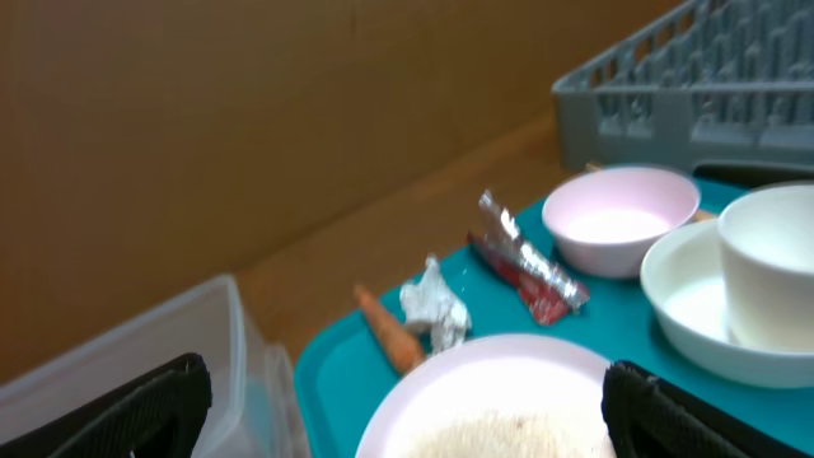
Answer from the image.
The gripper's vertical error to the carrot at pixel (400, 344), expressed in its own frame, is 6 inches down.
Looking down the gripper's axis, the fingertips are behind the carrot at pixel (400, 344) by 7 inches.
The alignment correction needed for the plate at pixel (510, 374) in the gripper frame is 3 inches right and 6 inches down.
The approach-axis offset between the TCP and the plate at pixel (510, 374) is 6 inches.
